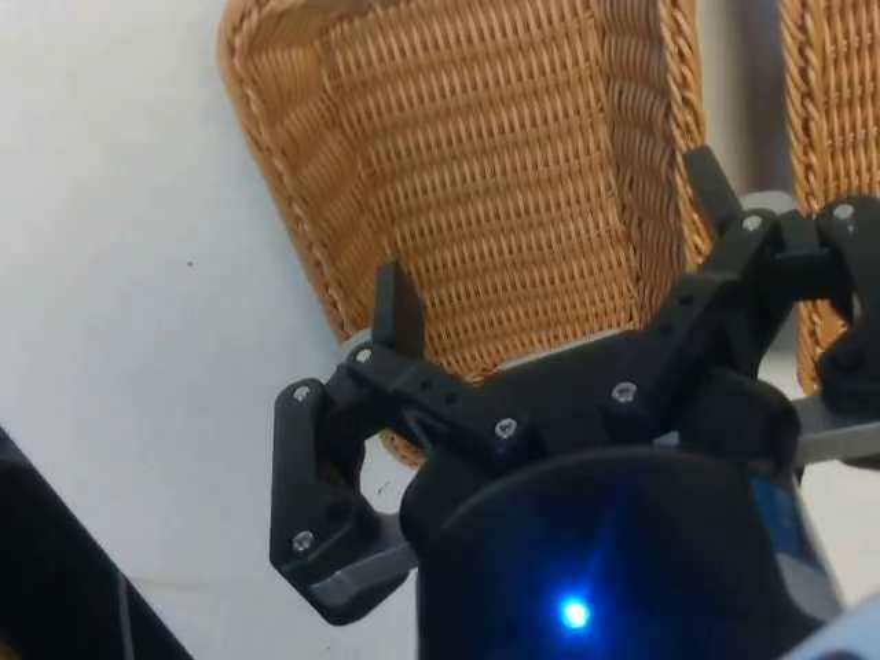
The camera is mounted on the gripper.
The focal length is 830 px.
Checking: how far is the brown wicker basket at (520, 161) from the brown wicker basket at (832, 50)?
Approx. 15.7cm
